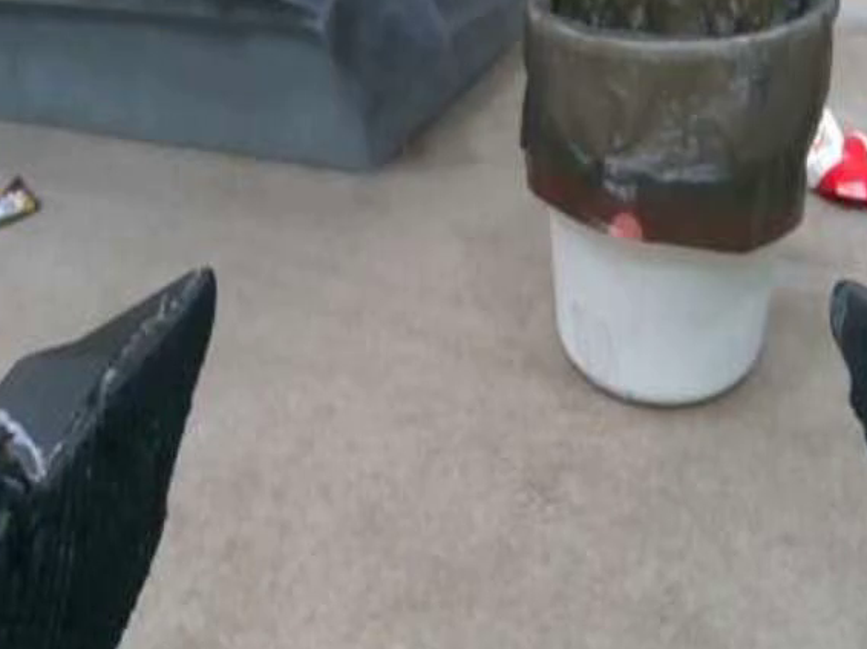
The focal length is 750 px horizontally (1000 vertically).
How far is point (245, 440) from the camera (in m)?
0.70
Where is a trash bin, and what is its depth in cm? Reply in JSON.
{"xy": [682, 48], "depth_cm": 53.5}
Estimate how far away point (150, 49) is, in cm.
119.4
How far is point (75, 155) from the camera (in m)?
1.26
